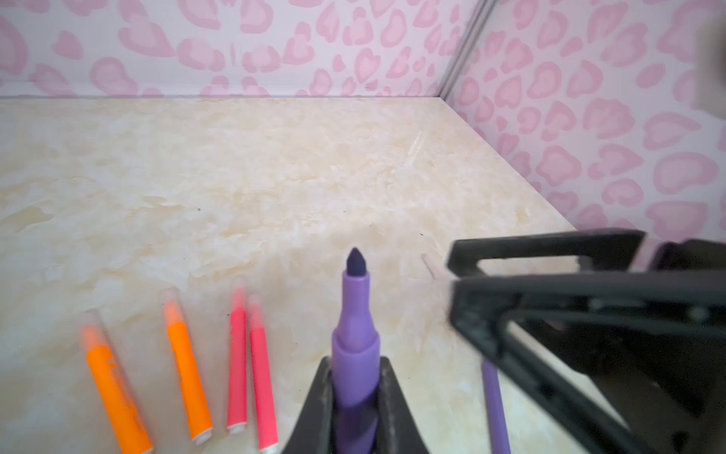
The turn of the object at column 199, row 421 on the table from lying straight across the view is 55°.
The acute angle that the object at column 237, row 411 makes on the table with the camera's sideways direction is 74°.
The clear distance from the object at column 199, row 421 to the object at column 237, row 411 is 1.2 centimeters.
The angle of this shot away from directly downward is 42°.
